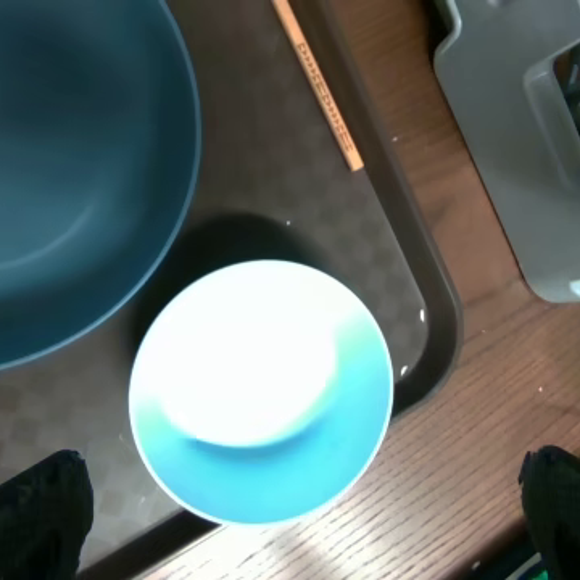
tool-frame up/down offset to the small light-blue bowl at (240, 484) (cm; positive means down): 13
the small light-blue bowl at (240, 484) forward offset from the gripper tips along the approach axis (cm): 12
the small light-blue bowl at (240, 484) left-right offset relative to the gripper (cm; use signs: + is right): -3
